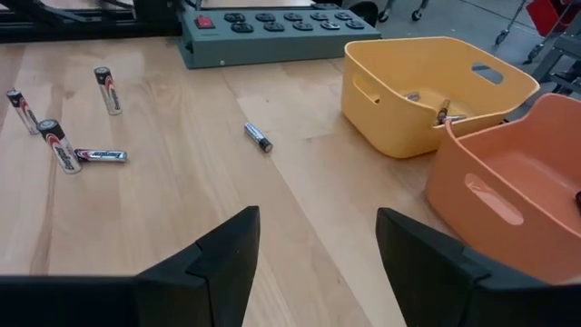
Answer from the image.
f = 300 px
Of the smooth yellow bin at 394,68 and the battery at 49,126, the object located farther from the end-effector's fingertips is the smooth yellow bin.
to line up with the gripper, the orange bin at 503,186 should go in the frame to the left.
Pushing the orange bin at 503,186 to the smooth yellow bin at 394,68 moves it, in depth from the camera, farther
